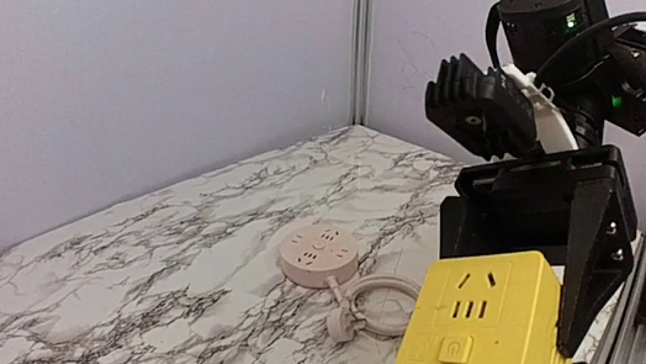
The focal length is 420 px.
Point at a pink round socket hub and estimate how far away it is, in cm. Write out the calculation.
Position in the image: (317, 253)
Edge pixels: (280, 256), (356, 256)
Apparent size = 356 - 280 = 76 px
Actual size ≈ 9.5 cm
Depth = focal length × actual size / apparent size = 420 × 9.5 / 76 = 52.5 cm
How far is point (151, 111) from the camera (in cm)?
63.7
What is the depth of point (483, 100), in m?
0.16
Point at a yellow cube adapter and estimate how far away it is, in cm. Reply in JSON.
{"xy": [478, 346], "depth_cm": 14.9}
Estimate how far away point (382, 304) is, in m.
0.48
